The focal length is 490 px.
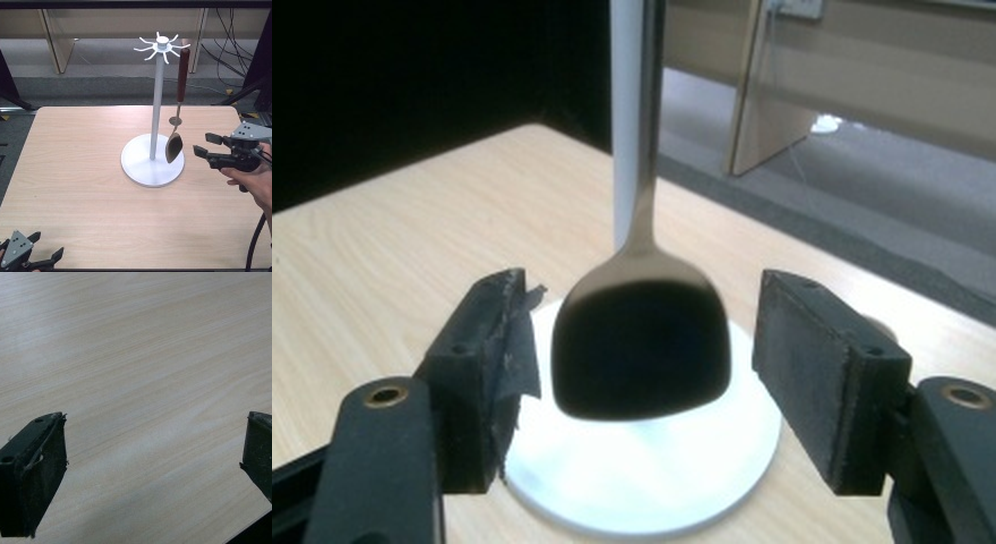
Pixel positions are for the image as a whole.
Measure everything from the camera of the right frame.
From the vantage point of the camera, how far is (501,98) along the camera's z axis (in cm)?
122.7

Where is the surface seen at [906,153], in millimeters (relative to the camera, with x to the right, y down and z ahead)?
(1162, -509, 2189)

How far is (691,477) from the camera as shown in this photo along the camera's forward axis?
0.984 feet

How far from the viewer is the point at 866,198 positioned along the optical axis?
1.888m

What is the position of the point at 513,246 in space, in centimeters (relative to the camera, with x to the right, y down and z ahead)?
(-12.5, -2.7, 49.7)

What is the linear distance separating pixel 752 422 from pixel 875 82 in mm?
1486

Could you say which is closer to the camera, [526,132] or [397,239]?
[397,239]

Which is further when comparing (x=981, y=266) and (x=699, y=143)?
(x=699, y=143)

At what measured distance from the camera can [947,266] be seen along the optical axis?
5.203 feet

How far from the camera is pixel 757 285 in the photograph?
18.27 inches

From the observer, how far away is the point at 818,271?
48.2 cm

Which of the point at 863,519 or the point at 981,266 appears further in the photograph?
the point at 981,266

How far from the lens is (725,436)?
323 millimetres

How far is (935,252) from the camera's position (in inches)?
64.56

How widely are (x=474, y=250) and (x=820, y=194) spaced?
1684 millimetres

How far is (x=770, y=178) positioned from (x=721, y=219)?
61.00 inches

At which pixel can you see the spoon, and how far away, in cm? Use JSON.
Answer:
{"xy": [642, 345], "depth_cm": 20.4}

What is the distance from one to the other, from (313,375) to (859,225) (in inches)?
68.25
